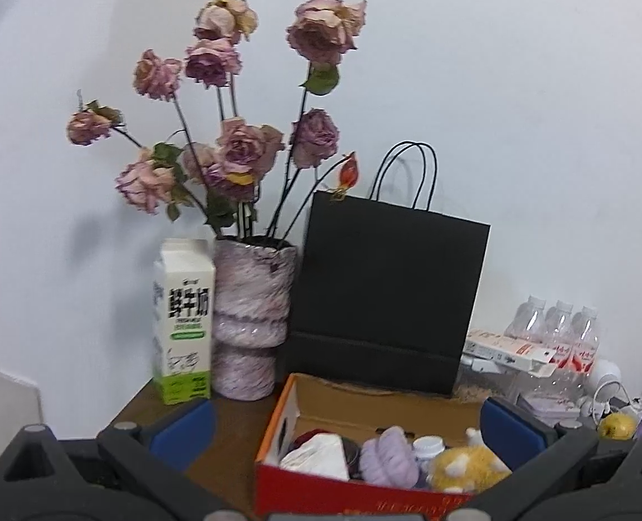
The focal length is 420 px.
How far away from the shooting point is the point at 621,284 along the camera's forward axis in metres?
0.669

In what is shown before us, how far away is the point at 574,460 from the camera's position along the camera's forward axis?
0.068m

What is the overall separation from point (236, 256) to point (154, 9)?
1.722ft

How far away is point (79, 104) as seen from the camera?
2.200ft

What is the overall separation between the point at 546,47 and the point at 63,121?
3.043 feet

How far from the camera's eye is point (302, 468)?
40.8cm

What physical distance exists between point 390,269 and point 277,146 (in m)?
0.229

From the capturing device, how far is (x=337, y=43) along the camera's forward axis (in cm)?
35.8

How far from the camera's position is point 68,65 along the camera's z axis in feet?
2.169

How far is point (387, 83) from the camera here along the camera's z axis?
2.132 feet

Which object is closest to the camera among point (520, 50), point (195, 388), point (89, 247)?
point (195, 388)

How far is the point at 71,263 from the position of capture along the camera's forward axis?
0.711 m

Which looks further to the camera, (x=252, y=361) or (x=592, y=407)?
(x=592, y=407)

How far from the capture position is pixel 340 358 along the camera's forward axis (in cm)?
59.1

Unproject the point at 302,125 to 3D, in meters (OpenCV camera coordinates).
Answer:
(-0.023, -0.161, 0.479)

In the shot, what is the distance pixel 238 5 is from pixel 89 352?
0.679 m

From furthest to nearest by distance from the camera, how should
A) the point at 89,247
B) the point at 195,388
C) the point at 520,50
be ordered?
the point at 89,247, the point at 520,50, the point at 195,388

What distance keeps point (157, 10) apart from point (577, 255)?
0.911m

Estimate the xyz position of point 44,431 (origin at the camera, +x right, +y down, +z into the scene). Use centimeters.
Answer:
(-6.7, 3.9, 7.8)

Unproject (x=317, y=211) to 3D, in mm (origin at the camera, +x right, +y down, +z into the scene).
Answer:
(-5, -68, 575)

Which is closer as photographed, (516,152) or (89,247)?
(516,152)

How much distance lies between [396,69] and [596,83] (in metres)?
0.398

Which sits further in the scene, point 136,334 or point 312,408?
point 136,334
